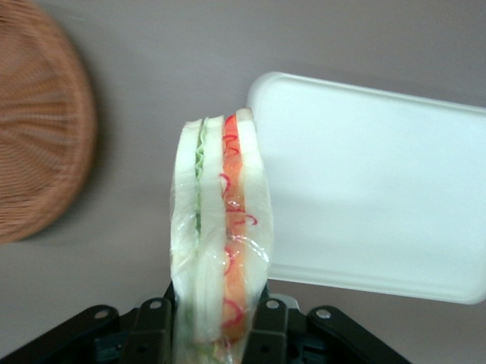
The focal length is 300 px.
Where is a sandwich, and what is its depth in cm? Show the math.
Position in the image: (221, 249)
Opposite edges: (170, 236), (272, 236)
Span in pixels = 272 - 170 = 102 px
Real span ≈ 4.8 cm
Depth = focal length * real span / span in pixels = 300 * 4.8 / 102 = 14.1 cm
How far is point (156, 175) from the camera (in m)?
0.381
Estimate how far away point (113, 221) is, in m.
0.390
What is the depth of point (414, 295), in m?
0.425
